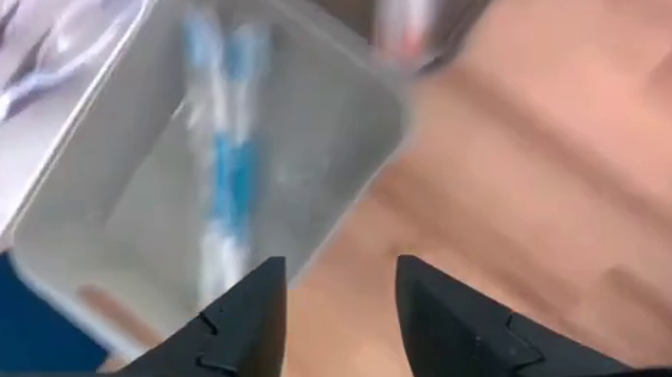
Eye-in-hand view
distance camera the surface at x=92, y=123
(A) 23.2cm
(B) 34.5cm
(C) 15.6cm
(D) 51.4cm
(A) 23.2cm
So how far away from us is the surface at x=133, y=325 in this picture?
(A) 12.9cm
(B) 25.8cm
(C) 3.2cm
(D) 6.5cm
(B) 25.8cm
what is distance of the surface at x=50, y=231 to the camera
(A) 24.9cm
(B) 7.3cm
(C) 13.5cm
(A) 24.9cm
